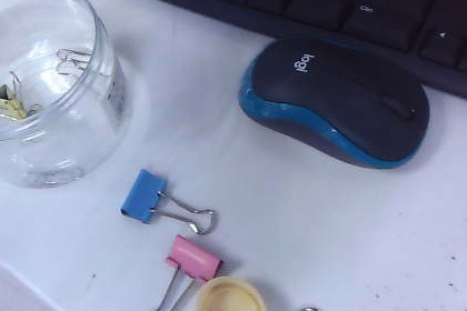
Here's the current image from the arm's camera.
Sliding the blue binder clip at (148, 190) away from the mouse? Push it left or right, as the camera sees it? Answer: left
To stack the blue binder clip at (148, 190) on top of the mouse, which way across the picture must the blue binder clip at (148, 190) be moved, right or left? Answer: right
